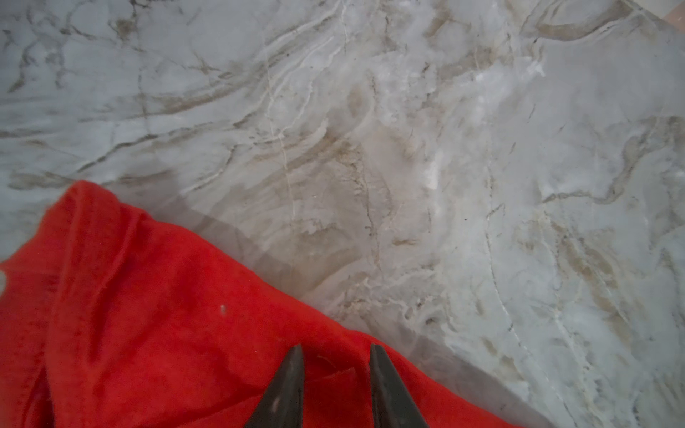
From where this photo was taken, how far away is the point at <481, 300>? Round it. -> approximately 13 cm
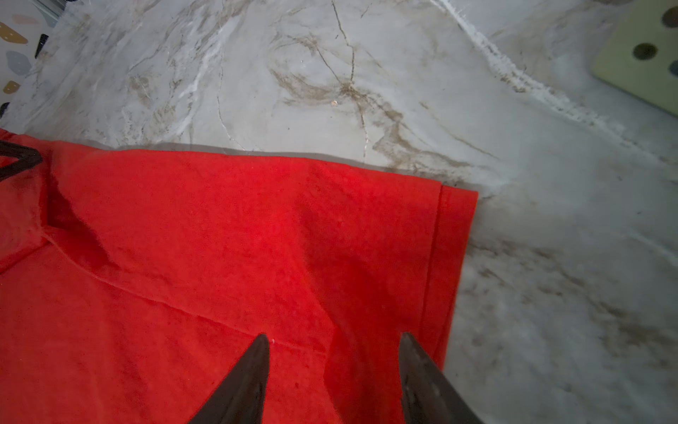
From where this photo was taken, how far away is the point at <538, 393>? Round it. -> approximately 10 cm
